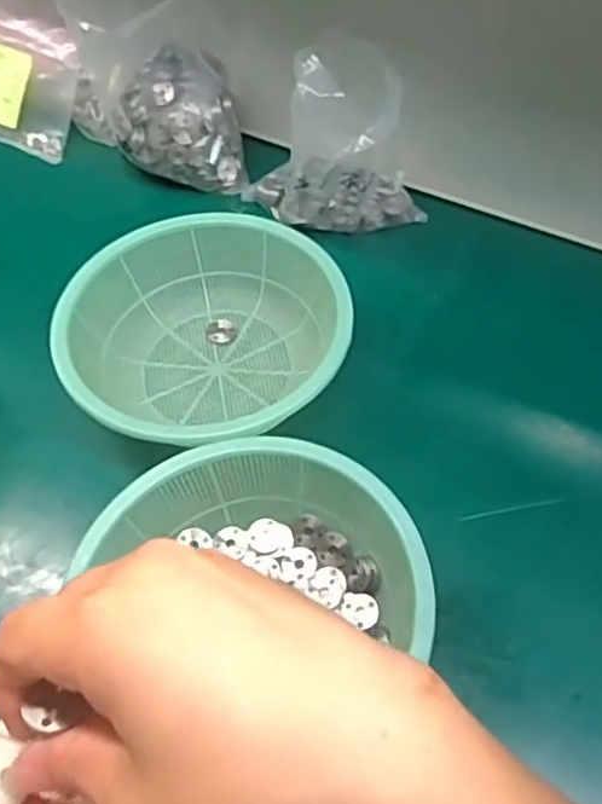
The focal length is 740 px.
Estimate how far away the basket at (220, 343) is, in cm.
50.8
